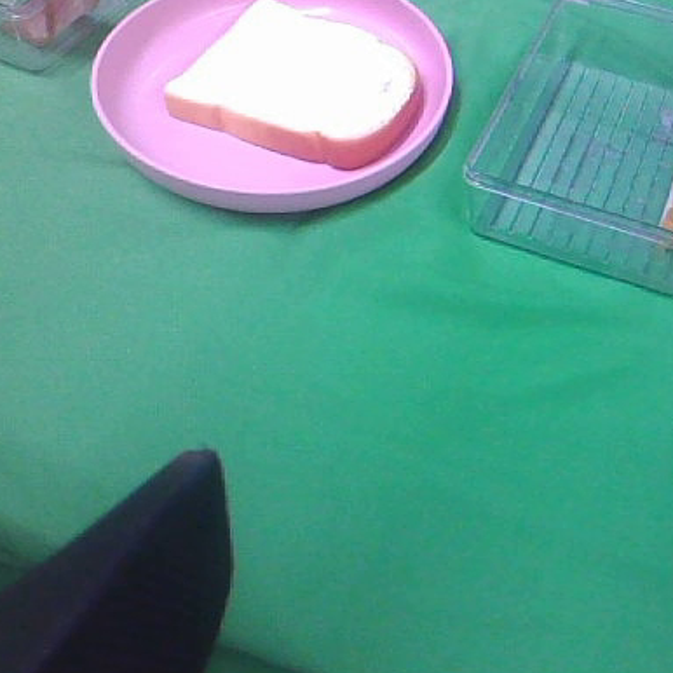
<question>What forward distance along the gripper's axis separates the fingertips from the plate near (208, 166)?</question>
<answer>Ignoring sideways offset, the plate near (208, 166) is ahead of the fingertips along the gripper's pointing direction by 15.0 inches.</answer>
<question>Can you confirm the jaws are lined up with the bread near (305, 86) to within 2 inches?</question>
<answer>No</answer>
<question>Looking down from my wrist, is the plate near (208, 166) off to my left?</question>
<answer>Yes</answer>
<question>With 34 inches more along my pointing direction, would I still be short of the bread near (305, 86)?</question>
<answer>No</answer>
